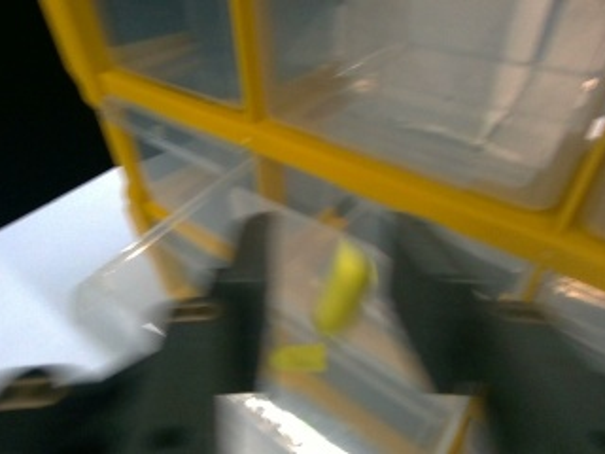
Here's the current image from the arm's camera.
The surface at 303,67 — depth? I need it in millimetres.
About 156 millimetres.

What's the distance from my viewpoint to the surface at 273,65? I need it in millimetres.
It's 162 millimetres away.

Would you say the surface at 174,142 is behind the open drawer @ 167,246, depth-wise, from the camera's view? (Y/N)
Y

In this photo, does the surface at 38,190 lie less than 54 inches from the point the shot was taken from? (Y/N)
Y

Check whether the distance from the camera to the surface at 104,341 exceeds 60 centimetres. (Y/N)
N

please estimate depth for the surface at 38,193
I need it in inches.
Somewhere near 25.3 inches.

